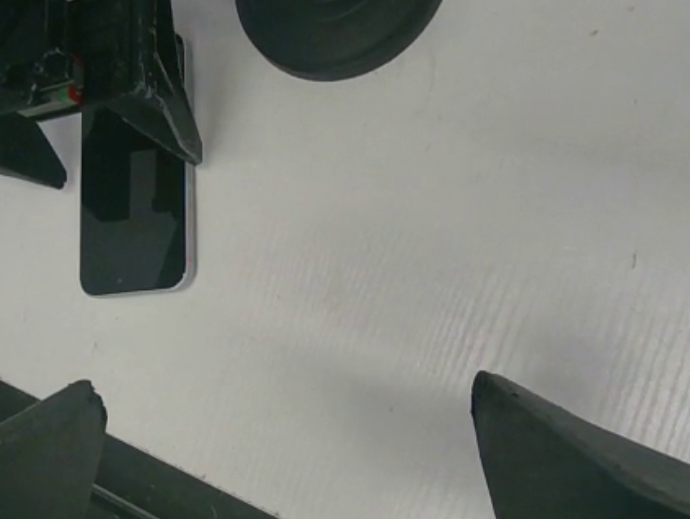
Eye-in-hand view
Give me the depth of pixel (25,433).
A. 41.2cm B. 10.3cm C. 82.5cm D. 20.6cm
B. 10.3cm
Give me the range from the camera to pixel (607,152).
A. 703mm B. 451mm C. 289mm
C. 289mm
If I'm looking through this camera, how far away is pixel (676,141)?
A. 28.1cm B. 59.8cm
A. 28.1cm
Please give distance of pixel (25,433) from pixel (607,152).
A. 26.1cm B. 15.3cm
A. 26.1cm
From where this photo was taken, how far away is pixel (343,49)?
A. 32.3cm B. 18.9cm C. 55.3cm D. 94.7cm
A. 32.3cm
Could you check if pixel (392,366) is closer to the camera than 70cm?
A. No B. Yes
B. Yes
